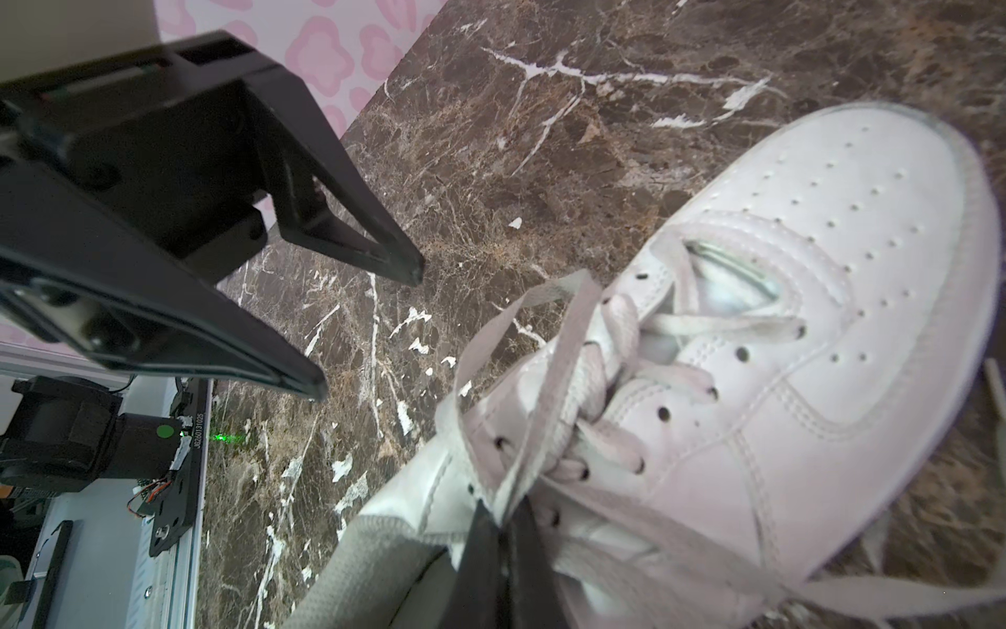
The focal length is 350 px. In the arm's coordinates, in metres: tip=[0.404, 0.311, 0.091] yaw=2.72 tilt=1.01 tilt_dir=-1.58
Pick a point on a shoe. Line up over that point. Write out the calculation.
Shoe: pixel (739, 398)
Spot straight below the gripper: (599, 503)
Offset right in the image: about 0.061 m
Offset up in the image: about 0.025 m
Image right, in the arm's axes = (cos(yaw), sin(yaw)) = (cos(2.72), sin(2.72)) = (-0.912, 0.409)
Image up, in the arm's axes = (-sin(yaw), cos(yaw)) = (-0.409, -0.912)
Move = offset right * image right + offset up * image up = 0.061 * (-0.912, 0.409) + 0.025 * (-0.409, -0.912) = (-0.066, 0.002) m
Goal = tip + move = (0.404, 0.311) + (-0.066, 0.002) = (0.338, 0.313) m
Length of the move = sqrt((-0.066)^2 + 0.002^2) = 0.066 m
Lined up already (within 0.02 m)? 0.066 >= 0.02, so no
